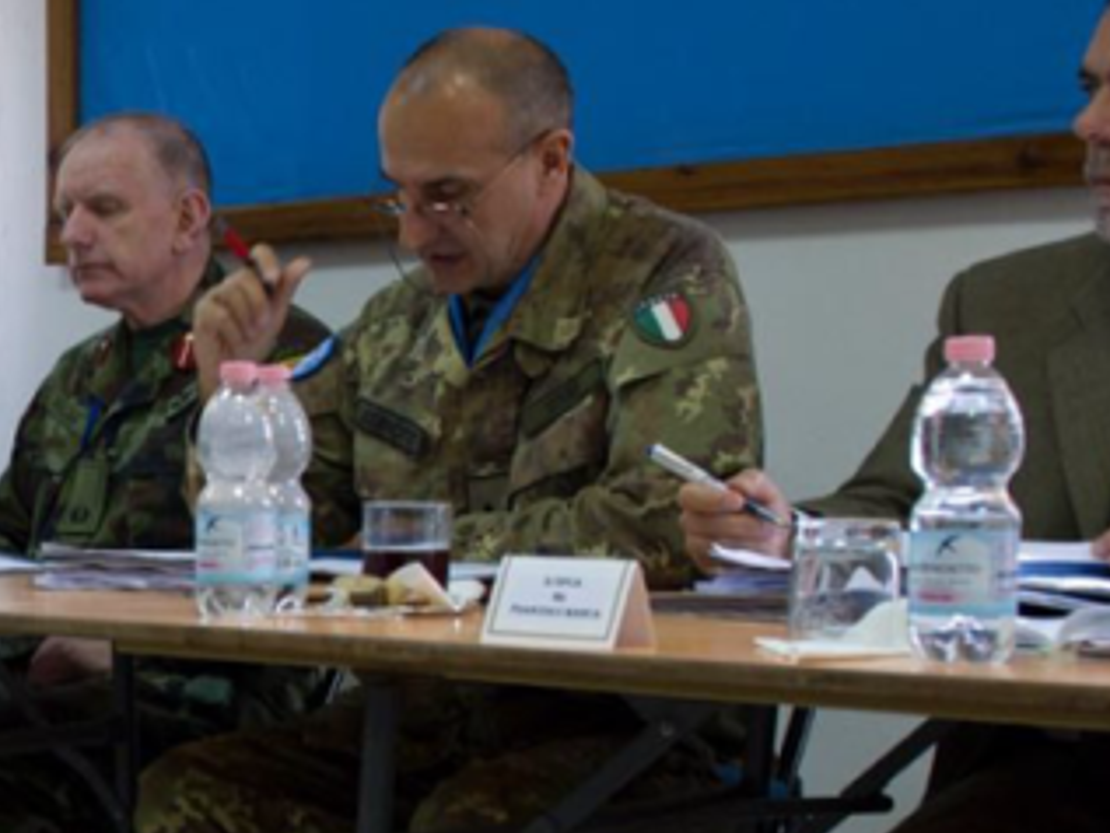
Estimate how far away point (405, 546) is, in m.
2.047
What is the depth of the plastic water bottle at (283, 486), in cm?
211.9
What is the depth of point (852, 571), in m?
1.663
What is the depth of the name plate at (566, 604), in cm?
166.6
